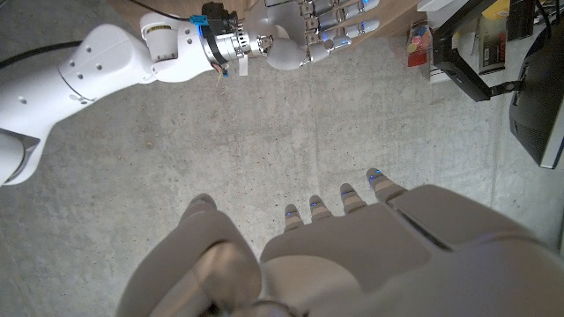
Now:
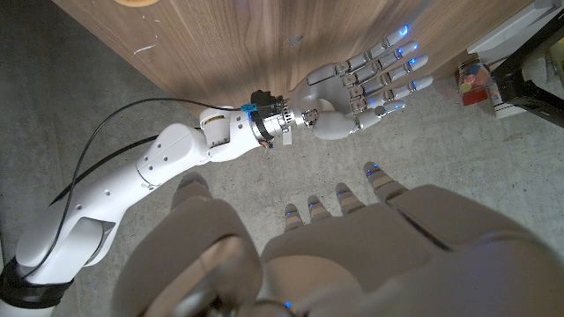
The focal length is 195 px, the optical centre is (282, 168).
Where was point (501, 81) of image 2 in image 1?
[436, 45]
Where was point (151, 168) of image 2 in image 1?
[80, 77]
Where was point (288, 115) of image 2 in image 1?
[243, 38]
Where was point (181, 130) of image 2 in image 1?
[117, 35]
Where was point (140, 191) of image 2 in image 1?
[70, 104]
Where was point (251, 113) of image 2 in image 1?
[202, 27]
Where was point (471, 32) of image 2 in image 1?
out of view
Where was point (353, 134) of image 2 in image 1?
[311, 80]
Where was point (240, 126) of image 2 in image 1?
[189, 41]
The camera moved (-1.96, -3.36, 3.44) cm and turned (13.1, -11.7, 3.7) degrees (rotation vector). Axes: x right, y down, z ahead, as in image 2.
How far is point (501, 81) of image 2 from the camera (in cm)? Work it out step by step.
Match in image 1: (436, 45)
Lens distortion: small, but non-square pixels can throw off triangulation
Estimated depth ≈ 53.4 cm
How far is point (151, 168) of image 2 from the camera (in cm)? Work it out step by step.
Match in image 1: (80, 77)
Lens distortion: small, but non-square pixels can throw off triangulation
Estimated depth ≈ 35.8 cm
